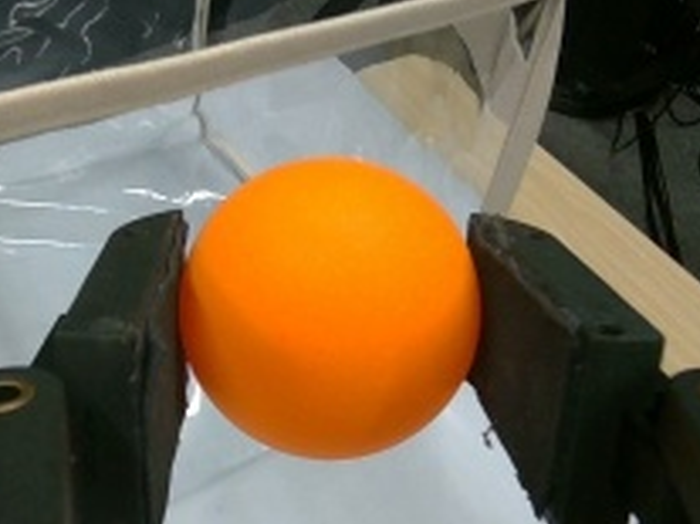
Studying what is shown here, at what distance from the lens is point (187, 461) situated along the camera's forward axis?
1.036ft

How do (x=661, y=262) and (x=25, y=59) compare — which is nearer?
(x=25, y=59)

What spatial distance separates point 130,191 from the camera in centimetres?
40.4

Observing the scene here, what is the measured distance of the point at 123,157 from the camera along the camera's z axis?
41.9cm

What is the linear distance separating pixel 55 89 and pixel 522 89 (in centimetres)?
16.2

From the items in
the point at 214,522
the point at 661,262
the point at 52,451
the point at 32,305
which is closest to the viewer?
the point at 52,451

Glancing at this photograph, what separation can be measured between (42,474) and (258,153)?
386 mm

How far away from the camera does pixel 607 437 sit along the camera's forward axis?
3.01 inches

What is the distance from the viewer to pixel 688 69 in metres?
1.714

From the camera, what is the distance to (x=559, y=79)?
165.8 centimetres

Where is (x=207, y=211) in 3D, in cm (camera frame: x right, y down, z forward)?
(-8.1, -2.9, 40.8)

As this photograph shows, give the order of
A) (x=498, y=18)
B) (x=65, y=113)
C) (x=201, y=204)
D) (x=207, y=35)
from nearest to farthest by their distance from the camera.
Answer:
1. (x=65, y=113)
2. (x=498, y=18)
3. (x=207, y=35)
4. (x=201, y=204)

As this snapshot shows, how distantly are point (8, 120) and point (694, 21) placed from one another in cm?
185.5

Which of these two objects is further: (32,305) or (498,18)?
(32,305)

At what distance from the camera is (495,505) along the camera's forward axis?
0.331 m

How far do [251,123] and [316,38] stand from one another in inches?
11.25

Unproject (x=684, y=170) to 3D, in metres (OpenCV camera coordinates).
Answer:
(0.676, -0.189, 1.575)

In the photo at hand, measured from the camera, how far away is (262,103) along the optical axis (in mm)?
461

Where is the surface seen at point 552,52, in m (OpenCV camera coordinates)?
(0.064, -0.067, 0.240)

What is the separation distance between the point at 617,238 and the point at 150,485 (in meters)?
0.457

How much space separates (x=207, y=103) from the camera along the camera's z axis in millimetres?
452

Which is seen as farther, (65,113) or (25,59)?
(25,59)

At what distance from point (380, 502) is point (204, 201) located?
0.189m
